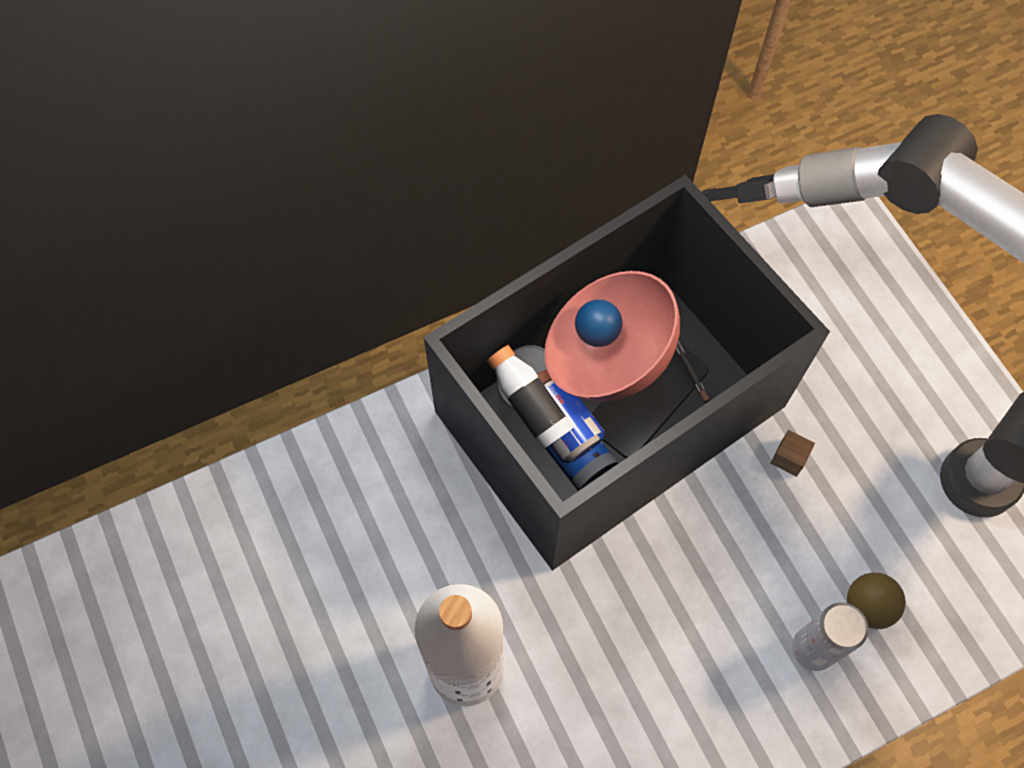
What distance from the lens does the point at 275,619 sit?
1330 mm

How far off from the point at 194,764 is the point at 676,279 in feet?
2.80

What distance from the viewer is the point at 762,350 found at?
1.39m

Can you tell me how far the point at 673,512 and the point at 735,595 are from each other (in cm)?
12.6

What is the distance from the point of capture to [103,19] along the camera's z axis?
1.20 metres

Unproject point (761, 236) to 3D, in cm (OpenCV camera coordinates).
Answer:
(35.2, -20.8, 155.4)

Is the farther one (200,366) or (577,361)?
(200,366)

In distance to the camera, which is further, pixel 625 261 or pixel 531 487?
pixel 625 261

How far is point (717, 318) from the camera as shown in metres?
1.45

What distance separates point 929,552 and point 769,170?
1169 millimetres

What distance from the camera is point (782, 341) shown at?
1328mm

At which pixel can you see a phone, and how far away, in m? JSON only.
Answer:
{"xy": [647, 407], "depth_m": 1.370}

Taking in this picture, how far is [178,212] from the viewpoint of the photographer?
1.54m

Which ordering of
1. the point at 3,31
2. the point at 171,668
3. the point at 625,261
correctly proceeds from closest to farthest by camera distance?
the point at 3,31 → the point at 171,668 → the point at 625,261

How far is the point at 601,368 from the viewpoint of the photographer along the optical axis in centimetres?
131.4

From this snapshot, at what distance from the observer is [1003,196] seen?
112.5cm

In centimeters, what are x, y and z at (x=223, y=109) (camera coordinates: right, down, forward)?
(-36.8, -35.0, 140.4)

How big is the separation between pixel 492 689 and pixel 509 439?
299 mm

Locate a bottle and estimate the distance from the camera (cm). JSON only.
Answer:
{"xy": [461, 643], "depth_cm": 105.1}
